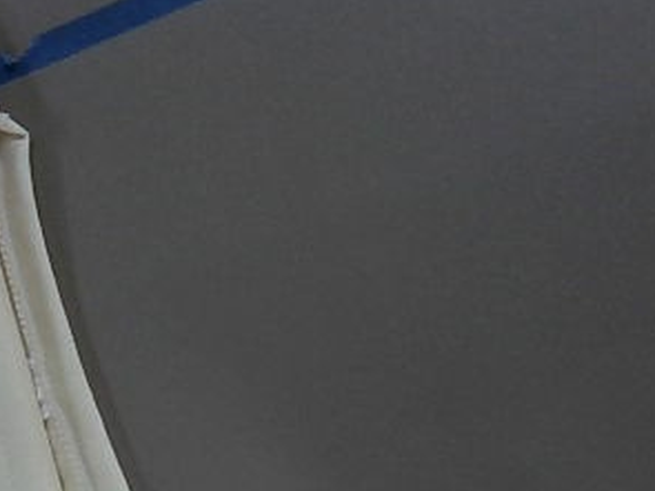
<question>depth of pixel <358, 443></question>
<answer>0.287 m.</answer>
<question>What's the depth to pixel <367, 309>?</question>
<answer>0.290 m.</answer>
<question>What distance separates pixel <440, 152> from the camera?</question>
<answer>0.291 m.</answer>
<question>What is the direct line distance between pixel <134, 118> and pixel <367, 309>?</question>
<answer>0.090 m.</answer>
<question>How far back from the lens is pixel <256, 283>?</question>
<answer>0.297 m.</answer>
<question>Find the distance between pixel <613, 45> and the camera.</question>
<answer>0.286 m.</answer>
<question>Distance of pixel <81, 58> from the lens?</question>
<answer>0.312 m.</answer>
